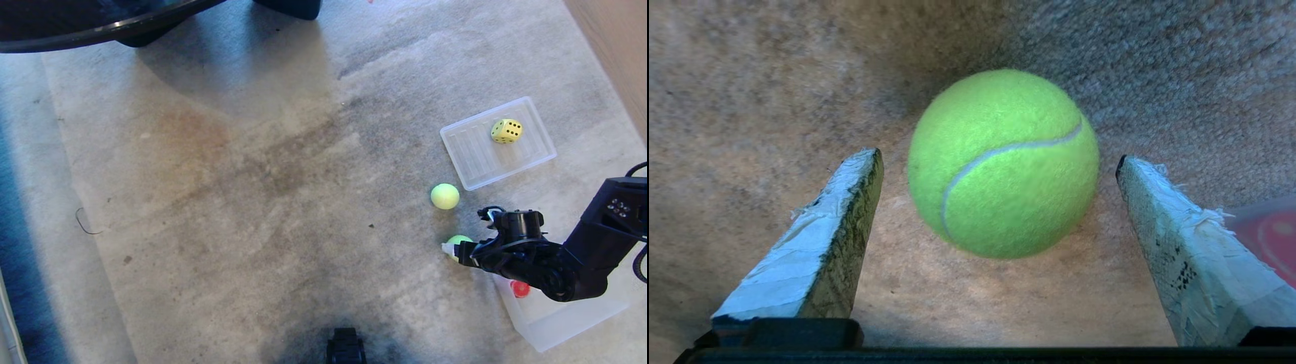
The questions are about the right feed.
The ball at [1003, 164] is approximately 0.06 meters in width.
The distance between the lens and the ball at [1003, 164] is 0.09 meters.
